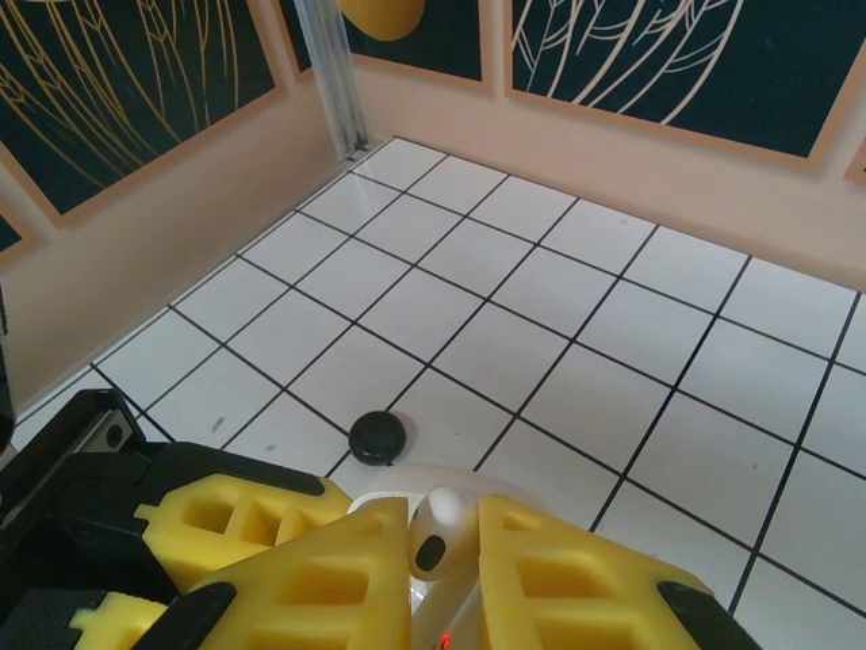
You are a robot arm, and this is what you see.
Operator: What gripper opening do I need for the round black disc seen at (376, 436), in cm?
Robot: 4.8 centimeters
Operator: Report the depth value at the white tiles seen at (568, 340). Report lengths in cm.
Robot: 51.5 centimeters
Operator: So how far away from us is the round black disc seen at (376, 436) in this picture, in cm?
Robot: 45.2 centimeters
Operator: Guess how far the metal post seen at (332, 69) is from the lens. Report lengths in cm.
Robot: 74.3 centimeters
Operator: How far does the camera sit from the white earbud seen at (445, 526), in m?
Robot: 0.084 meters
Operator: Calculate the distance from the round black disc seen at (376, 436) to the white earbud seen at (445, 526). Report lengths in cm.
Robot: 37.6 centimeters
